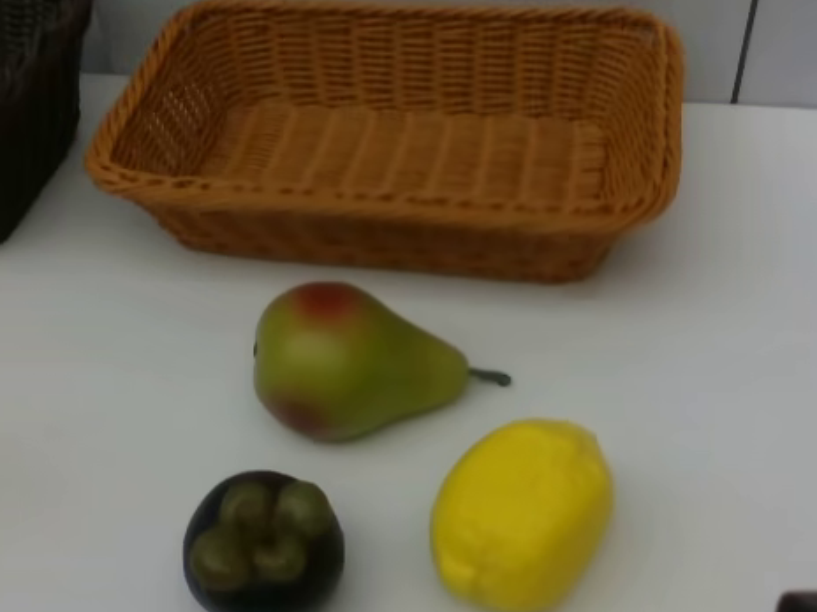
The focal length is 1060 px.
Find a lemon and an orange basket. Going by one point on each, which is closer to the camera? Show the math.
Lemon: at (523, 507), depth ≈ 39.8 cm
Orange basket: at (425, 138), depth ≈ 63.8 cm
Comparison: 39.8 < 63.8
Closer to the camera: lemon
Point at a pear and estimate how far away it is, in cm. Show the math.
Position in the image: (344, 366)
Opposite edges: (331, 440), (403, 319)
Size in pixels = √((403 - 331)² + (440 - 319)²) = 141 px
Physical size ≈ 6.3 cm
Depth = focal length × physical size / size in pixels = 1060 × 6.3 / 141 = 47.4 cm
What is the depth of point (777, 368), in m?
0.494
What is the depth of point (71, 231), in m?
0.618
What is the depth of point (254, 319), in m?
0.550
